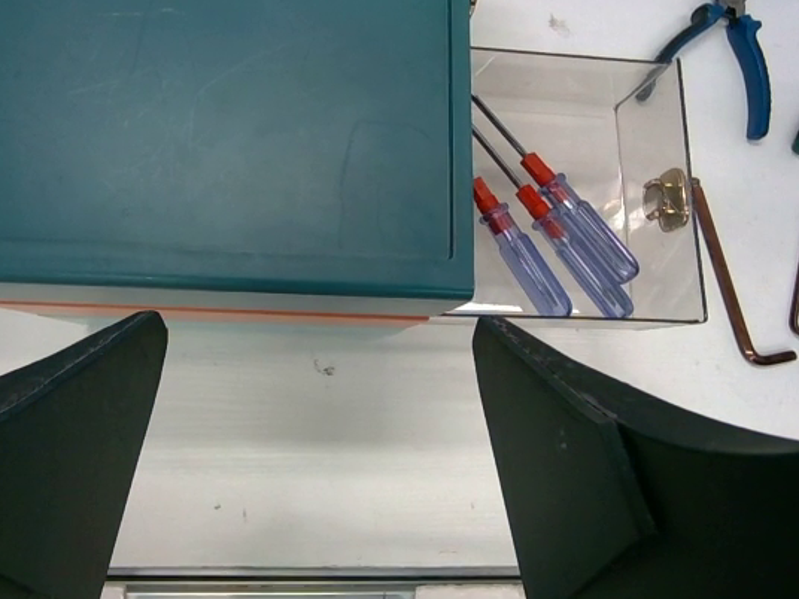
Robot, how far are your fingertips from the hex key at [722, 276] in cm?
43.9 cm
